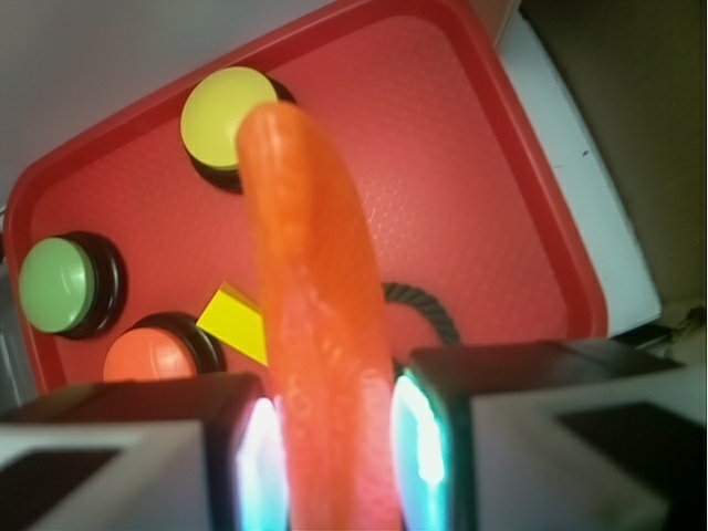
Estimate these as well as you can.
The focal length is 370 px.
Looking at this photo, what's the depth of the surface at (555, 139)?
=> 24.6 cm.
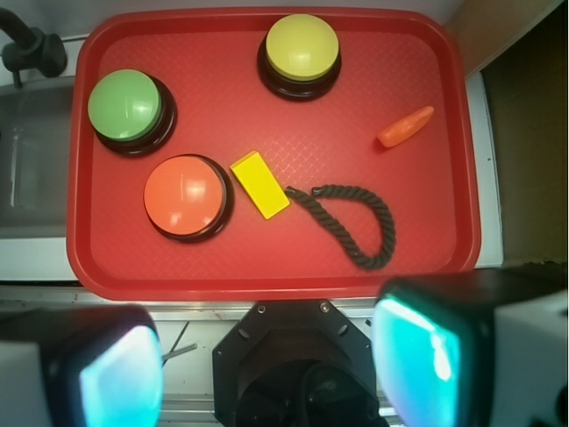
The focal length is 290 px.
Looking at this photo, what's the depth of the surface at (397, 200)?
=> 30.0 cm.
